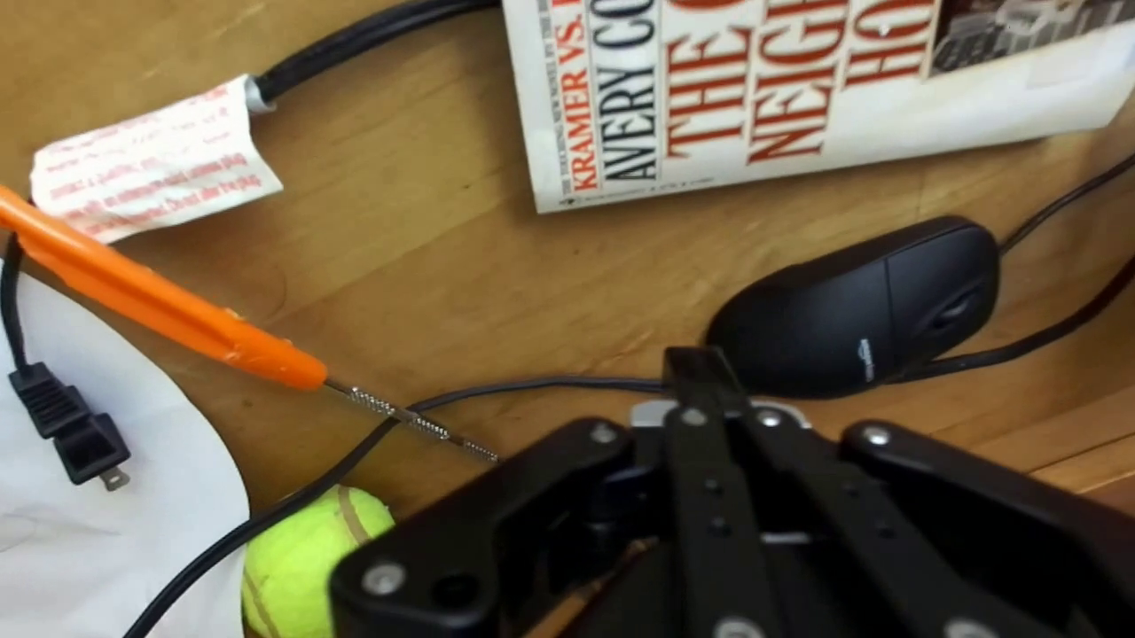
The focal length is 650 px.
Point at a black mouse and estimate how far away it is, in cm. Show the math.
Location: (851, 310)
Edge pixels: (838, 250), (883, 384)
Apparent span = √((883 − 838)² + (384 − 250)²) = 141 px
Actual span ≈ 5.1 cm
Distance from the camera = focal length × actual span ÷ apparent span = 650 × 5.1 ÷ 141 = 23.5 cm
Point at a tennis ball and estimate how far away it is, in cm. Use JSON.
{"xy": [310, 557], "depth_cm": 24.6}
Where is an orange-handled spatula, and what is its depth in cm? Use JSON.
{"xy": [159, 291], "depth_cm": 18.6}
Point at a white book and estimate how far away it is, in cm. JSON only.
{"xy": [780, 80], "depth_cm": 17.4}
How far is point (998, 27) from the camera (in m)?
0.171
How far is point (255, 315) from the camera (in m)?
0.229
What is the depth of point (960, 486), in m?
0.105
